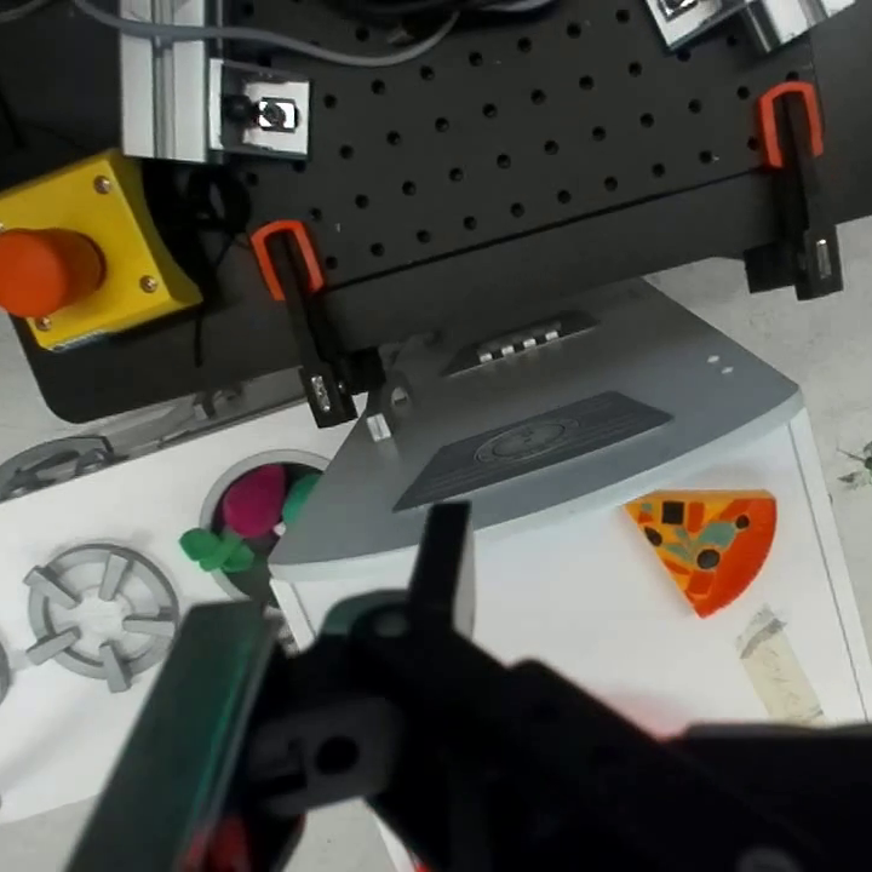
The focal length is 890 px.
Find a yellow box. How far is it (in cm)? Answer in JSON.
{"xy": [137, 260], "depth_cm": 42.0}
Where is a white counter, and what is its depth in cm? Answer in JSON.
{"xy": [560, 600], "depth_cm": 41.9}
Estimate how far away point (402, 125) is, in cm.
45.9
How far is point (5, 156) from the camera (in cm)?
46.7
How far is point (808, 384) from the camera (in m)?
1.227
